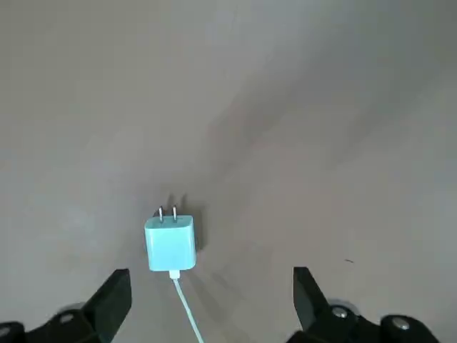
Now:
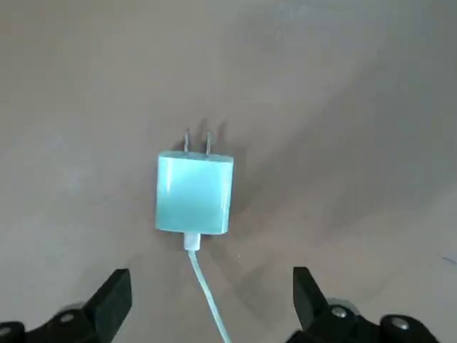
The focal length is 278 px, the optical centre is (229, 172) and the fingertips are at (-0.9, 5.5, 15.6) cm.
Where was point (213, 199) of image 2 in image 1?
[183, 249]
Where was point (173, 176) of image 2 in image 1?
[156, 238]
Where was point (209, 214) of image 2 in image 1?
[182, 258]
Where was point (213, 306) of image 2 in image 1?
[191, 317]
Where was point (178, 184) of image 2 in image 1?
[159, 243]
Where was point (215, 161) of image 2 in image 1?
[179, 227]
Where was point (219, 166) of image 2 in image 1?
[183, 230]
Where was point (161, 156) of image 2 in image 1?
[145, 228]
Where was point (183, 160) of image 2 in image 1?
[160, 229]
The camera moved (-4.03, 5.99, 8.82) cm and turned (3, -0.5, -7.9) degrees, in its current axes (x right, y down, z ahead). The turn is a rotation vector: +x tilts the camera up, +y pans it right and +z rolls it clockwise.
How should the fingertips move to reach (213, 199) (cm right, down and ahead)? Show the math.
Same point in image 1: (183, 249)
Lens distortion: small
Corrected for the turn = (183, 249) rotated by (-3, 0.5, 7.9) degrees = (174, 258)
Disparity in y = 258 - 199 = 59 px
Pixels from centre = 258 - 172 = 86 px
Depth = (focal length · move down - pixels from centre · move ahead) / disparity = (278 · 5.99 - 86 · 8.82) / 59 = (1665.22 - 758.52) / 59 = 906.7 / 59 = 15.4 cm
Right of the camera = (x - centre x) · depth / focal length = (213 - 229) · 15.4 / 278 = -0.9 cm
Down from the camera = (y - centre y) · depth / focal length = (199 - 172) · 15.4 / 278 = 1.5 cm
From the fingertips = (right, down, depth) - fingertips = (-0.9, 1.5, 15.4) - (-0.9, 5.5, 15.6) = (0.0, -4.0, -0.2) cm
Between the fingers? no
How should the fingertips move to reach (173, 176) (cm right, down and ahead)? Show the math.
Same point in image 1: (156, 238)
Lens distortion: small
Corrected for the turn = (156, 238) rotated by (-3, 0.5, 7.9) degrees = (148, 243)
Disparity in y = 243 - 176 = 67 px
Pixels from centre = 243 - 172 = 71 px
Depth = (focal length · move down - pixels from centre · move ahead) / disparity = (278 · 5.99 - 71 · 8.82) / 67 = (1665.22 - 626.22) / 67 = 1039 / 67 = 15.5 cm
Right of the camera = (x - centre x) · depth / focal length = (173 - 229) · 15.5 / 278 = -3.1 cm
Down from the camera = (y - centre y) · depth / focal length = (176 - 172) · 15.5 / 278 = 0.2 cm
From the fingertips = (right, down, depth) - fingertips = (-3.1, 0.2, 15.5) - (-0.9, 5.5, 15.6) = (-2.2, -5.3, -0.1) cm
Between the fingers? no
